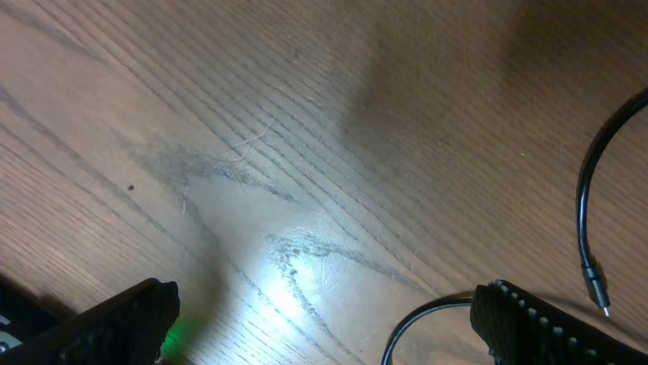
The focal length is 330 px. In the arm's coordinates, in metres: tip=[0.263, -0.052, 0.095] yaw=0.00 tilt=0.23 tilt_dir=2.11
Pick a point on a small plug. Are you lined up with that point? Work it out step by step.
Small plug: at (592, 273)
Going straight down, the gripper lands at: (345, 193)
Offset right in the picture: about 0.144 m
Offset up in the picture: about -0.040 m
Picture right, in the arm's axes = (cos(yaw), sin(yaw)) = (cos(0.00), sin(0.00)) = (1.000, 0.000)
Picture up, in the arm's axes = (-sin(yaw), cos(yaw)) = (0.000, 1.000)
Move = offset right * picture right + offset up * picture up = 0.144 * (1.000, 0.000) + (-0.040) * (0.000, 1.000) = (0.144, -0.040) m
Goal = tip + move = (0.263, -0.052) + (0.144, -0.040) = (0.407, -0.092) m
Length of the move = sqrt(0.144^2 + (-0.040)^2) = 0.149 m
Lined up (within 0.02 m)? 0.149 >= 0.02, so no
